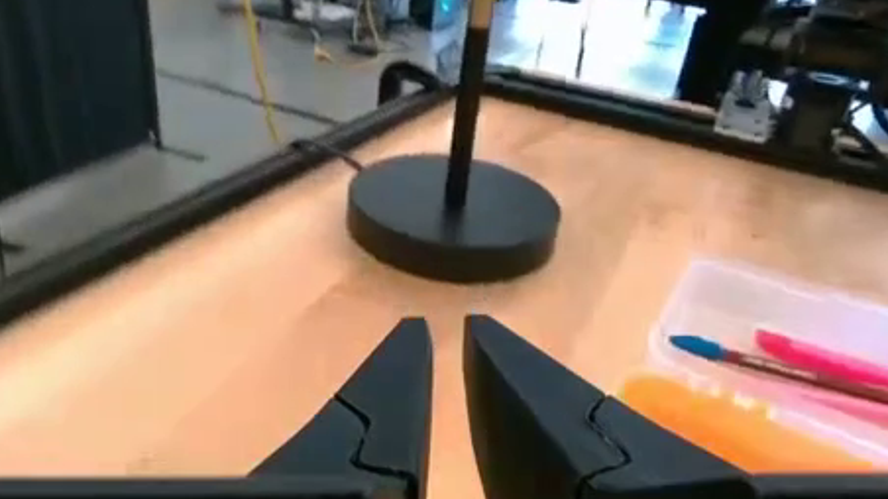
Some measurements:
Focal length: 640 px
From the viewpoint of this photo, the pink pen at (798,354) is 35.5 cm away.
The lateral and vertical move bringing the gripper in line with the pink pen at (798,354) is 22.4 cm to the right and 13.5 cm down.
